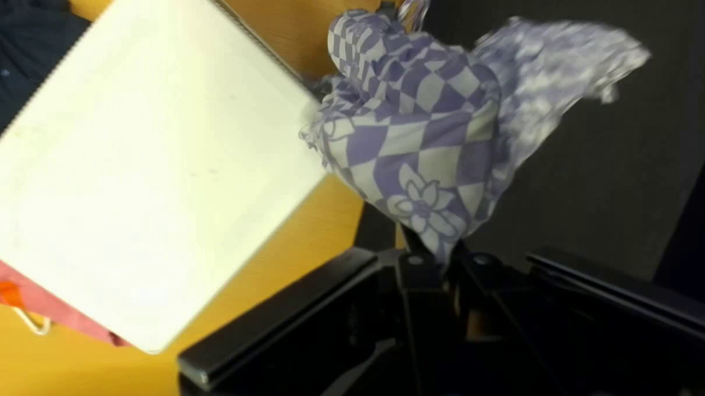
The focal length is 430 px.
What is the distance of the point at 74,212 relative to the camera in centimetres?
46.1

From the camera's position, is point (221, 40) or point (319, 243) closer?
point (221, 40)

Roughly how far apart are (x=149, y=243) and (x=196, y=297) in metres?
0.082

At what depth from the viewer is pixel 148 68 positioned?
1.408 ft

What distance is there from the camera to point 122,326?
0.497 meters

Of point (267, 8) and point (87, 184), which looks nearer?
point (87, 184)

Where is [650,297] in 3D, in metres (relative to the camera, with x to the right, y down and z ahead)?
(0.074, 0.025, 0.106)

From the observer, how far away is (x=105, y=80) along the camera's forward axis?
16.93 inches

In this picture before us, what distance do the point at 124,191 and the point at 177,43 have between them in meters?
0.168

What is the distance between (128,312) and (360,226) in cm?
33.3

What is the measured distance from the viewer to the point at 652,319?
0.103 m

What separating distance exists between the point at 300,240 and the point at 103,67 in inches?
13.73

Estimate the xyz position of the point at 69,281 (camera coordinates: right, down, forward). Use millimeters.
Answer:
(-314, 93, 474)

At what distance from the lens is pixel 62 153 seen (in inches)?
17.53

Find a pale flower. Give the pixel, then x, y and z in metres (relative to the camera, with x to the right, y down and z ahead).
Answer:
(421, 210), at (0.023, 0.004, 0.145)

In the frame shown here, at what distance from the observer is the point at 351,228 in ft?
2.185

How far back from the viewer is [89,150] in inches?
17.63

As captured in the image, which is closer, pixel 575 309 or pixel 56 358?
pixel 575 309
